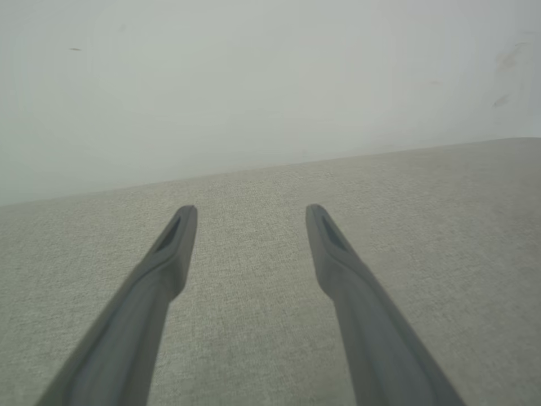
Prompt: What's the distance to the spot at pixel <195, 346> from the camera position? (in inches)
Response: 6.6in

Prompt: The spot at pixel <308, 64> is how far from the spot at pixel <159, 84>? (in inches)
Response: 10.3in

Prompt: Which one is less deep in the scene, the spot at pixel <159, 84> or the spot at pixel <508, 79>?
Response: the spot at pixel <159, 84>

